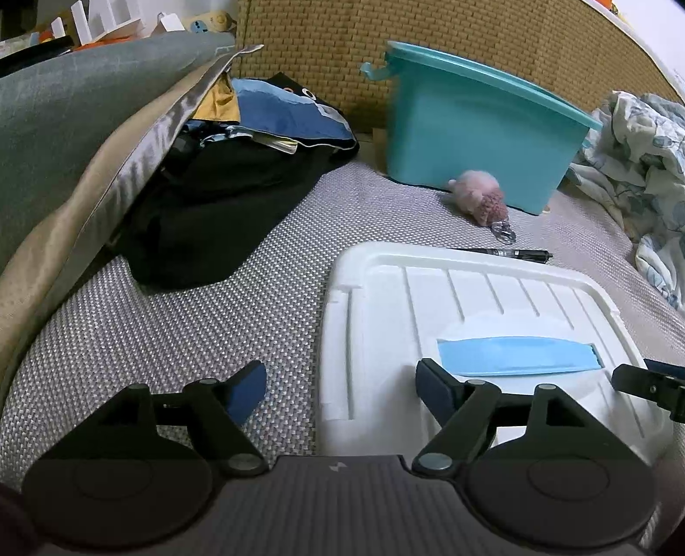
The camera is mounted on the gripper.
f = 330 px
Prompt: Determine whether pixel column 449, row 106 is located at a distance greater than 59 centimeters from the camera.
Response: No.

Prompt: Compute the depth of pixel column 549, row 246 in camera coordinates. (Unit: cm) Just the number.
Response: 31.0

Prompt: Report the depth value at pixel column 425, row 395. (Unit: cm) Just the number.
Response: 13.0

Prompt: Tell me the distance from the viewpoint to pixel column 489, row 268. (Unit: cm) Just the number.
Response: 23.1

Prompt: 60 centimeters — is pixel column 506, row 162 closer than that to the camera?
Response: Yes.

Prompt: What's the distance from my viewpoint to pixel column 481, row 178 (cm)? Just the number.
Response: 29.6

